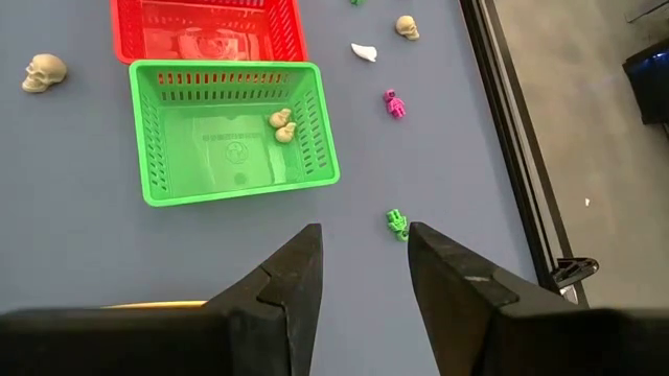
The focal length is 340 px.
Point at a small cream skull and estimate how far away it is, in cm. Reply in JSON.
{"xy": [47, 69], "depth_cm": 26.7}
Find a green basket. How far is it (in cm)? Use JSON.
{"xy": [214, 157], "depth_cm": 31.4}
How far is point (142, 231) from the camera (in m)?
0.281
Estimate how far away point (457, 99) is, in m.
0.447
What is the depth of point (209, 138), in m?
0.316
